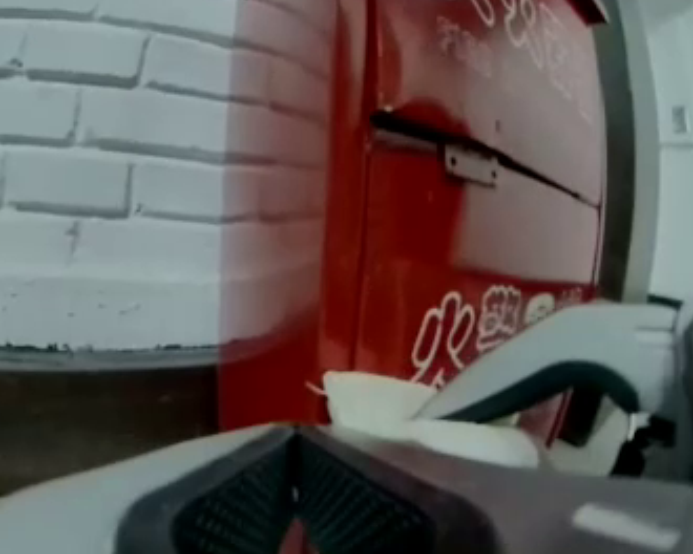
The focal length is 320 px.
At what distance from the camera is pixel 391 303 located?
13.4 centimetres

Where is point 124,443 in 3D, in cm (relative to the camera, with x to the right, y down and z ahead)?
(-21.2, 17.2, 24.4)

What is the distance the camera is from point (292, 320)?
135 millimetres

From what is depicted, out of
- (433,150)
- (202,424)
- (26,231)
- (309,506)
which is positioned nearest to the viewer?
(309,506)

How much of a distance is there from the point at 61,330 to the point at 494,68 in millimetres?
384

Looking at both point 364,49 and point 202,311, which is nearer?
point 364,49

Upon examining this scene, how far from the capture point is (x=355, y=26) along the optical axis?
104mm

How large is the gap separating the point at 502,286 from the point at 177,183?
0.954 ft

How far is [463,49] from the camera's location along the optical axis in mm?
129

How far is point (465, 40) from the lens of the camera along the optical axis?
0.426 feet

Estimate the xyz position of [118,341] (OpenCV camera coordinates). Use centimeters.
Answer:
(-21.6, 6.4, 25.1)

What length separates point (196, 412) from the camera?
28.2 cm

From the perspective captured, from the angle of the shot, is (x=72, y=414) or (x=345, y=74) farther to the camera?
(x=72, y=414)

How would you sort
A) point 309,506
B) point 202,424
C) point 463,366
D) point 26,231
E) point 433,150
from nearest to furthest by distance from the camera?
1. point 309,506
2. point 433,150
3. point 463,366
4. point 26,231
5. point 202,424

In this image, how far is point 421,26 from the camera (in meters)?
0.114

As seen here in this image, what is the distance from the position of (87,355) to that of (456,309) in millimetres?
309

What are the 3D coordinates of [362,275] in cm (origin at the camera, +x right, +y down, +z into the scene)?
(0.6, 0.0, 12.4)

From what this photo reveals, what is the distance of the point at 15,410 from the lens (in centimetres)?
17.8

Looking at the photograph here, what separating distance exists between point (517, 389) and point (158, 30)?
39.7 cm

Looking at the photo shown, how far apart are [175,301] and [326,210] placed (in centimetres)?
24.0

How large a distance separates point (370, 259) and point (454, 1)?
5.24 inches

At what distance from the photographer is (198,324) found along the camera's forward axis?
0.981ft

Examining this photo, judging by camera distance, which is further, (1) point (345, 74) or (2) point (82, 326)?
(2) point (82, 326)
